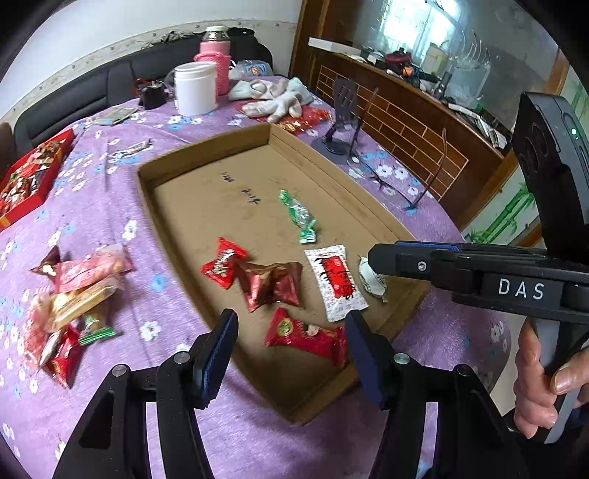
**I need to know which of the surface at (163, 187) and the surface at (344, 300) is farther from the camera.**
surface at (163, 187)

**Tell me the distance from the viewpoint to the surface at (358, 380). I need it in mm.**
164

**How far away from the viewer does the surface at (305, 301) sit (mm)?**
200

